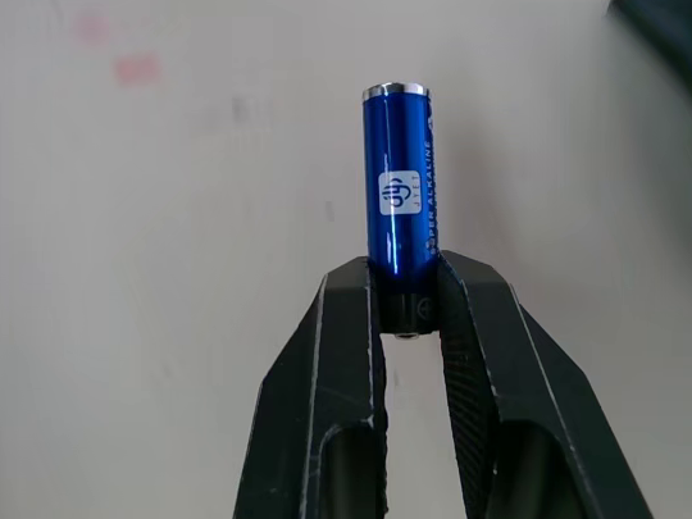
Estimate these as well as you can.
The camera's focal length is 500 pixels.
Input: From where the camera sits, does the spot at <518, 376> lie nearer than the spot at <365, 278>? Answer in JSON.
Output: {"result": true}
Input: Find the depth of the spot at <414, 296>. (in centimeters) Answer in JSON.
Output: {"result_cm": 9.1}
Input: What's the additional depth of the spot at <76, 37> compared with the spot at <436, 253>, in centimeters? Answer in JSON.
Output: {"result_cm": 3.9}
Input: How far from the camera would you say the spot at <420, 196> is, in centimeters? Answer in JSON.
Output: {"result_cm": 9.3}
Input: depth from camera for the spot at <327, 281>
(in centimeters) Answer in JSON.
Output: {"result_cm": 8.7}
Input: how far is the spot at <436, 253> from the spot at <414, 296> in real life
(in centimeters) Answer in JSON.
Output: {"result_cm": 1.0}
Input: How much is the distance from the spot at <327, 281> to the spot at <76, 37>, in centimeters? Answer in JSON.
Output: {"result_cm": 10.7}
